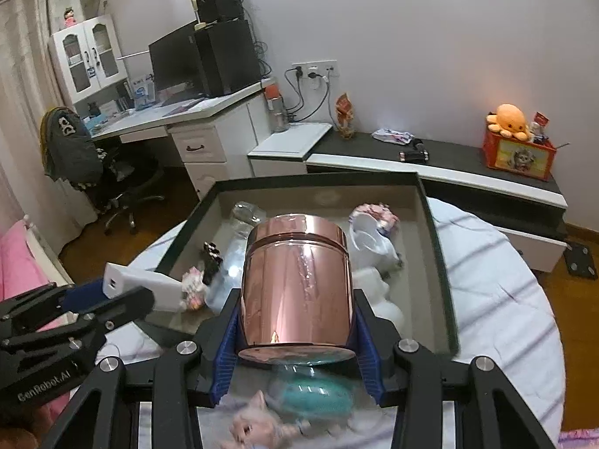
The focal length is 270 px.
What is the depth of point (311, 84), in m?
1.226
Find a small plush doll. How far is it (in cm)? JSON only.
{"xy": [257, 429], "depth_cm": 14.3}
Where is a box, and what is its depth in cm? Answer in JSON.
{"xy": [522, 163], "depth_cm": 78.3}
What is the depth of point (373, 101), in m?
1.157
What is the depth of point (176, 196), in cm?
193.2
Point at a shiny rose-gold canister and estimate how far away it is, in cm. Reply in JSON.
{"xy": [296, 285], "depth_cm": 9.1}
